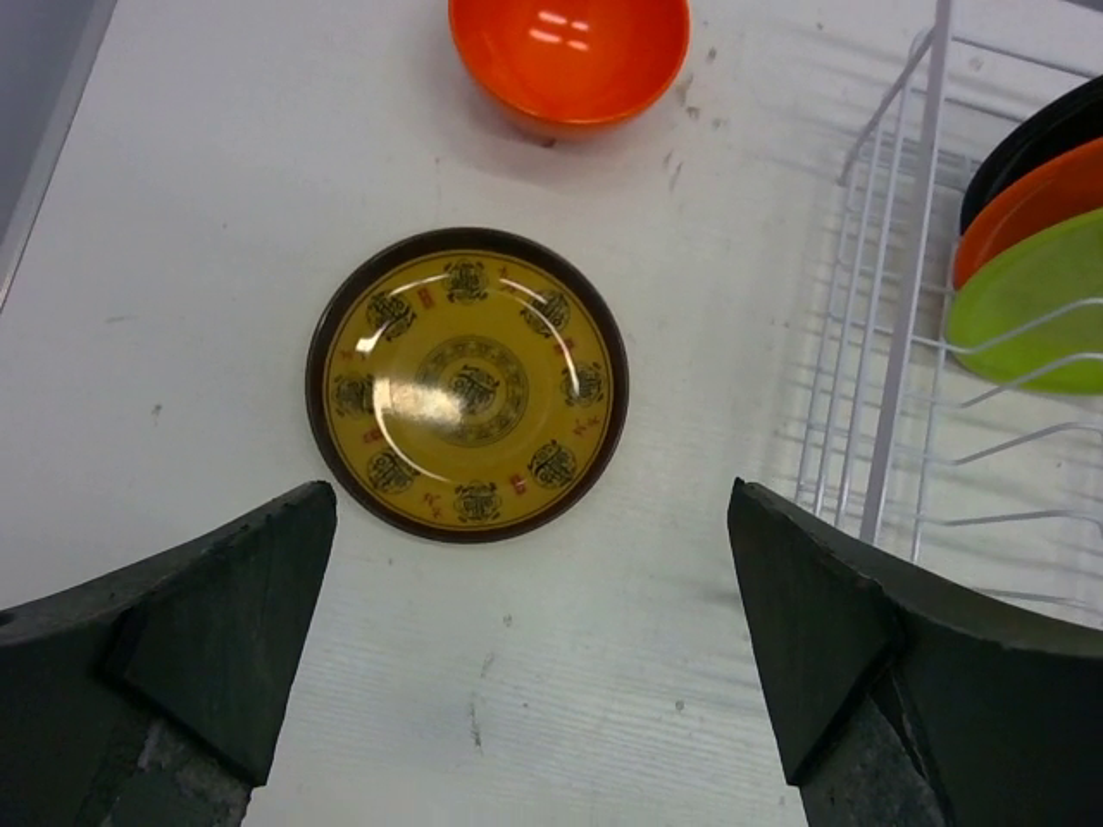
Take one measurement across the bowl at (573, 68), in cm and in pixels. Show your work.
Physical span ~ 9.8 cm
Edge pixels: (467, 69), (678, 69)
Apparent span = 678 - 467 = 211 px
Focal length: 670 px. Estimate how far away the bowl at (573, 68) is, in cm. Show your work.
Distance = focal length * physical span / apparent span = 670 * 9.8 / 211 = 31.1 cm
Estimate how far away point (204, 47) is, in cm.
34.2
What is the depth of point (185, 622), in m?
0.089
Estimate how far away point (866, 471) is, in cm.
35.0
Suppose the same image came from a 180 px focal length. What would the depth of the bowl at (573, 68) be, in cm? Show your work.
Distance = focal length * physical span / apparent span = 180 * 9.8 / 211 = 8.4 cm
